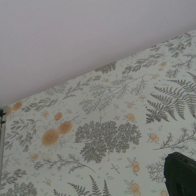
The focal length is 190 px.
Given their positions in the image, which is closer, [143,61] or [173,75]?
[173,75]

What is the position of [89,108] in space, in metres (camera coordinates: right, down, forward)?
(-0.020, 0.023, 0.435)

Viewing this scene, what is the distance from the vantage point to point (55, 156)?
38.5 cm

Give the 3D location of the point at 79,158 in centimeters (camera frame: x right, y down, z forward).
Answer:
(-3.8, 11.7, 36.9)

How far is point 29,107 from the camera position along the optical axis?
0.488 metres

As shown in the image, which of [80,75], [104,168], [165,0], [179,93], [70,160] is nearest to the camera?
[104,168]

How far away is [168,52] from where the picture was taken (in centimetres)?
47.1

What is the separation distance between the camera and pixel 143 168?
0.332 meters

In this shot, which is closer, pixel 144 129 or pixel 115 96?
pixel 144 129

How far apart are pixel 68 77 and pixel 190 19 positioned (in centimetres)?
32.7

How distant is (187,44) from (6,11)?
15.90 inches

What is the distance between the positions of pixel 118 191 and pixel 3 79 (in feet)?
1.210

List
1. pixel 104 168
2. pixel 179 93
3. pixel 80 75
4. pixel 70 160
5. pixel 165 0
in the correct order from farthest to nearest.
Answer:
pixel 80 75, pixel 165 0, pixel 179 93, pixel 70 160, pixel 104 168

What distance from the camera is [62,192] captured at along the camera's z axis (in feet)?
1.108

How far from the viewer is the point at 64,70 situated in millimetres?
496

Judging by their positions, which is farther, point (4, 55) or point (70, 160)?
point (4, 55)

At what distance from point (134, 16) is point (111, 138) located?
0.891ft

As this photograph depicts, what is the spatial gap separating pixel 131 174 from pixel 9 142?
11.29 inches

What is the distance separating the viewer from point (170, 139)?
1.148 feet

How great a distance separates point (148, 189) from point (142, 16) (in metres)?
0.350

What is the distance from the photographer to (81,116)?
427mm

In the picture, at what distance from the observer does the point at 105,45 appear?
1.550 ft

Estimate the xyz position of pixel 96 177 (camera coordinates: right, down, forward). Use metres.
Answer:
(-0.003, 0.139, 0.340)
